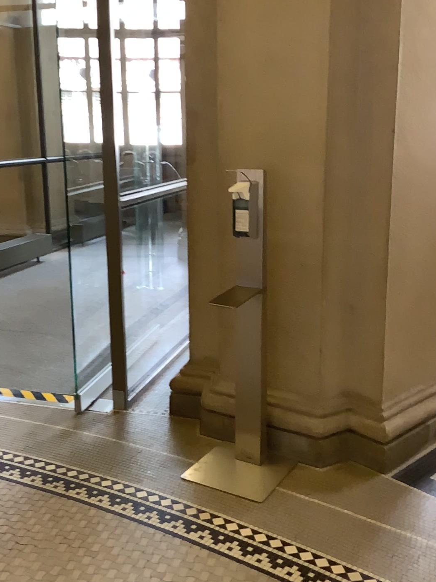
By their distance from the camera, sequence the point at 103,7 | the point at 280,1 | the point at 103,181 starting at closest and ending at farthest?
the point at 280,1
the point at 103,7
the point at 103,181

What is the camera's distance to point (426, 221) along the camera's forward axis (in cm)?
312

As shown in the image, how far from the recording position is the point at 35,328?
494 centimetres

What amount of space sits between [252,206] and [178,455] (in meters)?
1.23

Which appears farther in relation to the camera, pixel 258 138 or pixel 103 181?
pixel 103 181

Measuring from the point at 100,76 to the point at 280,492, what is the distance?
2.16 metres

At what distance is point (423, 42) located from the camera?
2826mm

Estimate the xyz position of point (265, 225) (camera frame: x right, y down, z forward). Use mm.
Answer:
(207, -288, 2890)

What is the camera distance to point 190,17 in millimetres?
3197

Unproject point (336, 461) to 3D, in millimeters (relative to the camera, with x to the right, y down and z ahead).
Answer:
(538, 772, 3049)

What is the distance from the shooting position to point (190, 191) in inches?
138

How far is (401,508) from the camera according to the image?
273cm

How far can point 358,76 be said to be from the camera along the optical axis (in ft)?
9.22

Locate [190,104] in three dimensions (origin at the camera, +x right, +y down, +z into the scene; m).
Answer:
(-0.14, -0.96, 3.35)

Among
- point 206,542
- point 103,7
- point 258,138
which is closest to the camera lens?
point 206,542

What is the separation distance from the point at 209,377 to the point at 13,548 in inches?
52.0

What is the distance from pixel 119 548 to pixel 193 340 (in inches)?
52.9

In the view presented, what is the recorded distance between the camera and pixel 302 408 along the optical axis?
3.10 metres

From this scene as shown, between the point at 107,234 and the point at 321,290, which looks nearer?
the point at 321,290

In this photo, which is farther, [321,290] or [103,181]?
[103,181]

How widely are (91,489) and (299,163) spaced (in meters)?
1.66

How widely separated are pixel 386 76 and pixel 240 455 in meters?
1.79

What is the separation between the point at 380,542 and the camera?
2514 millimetres
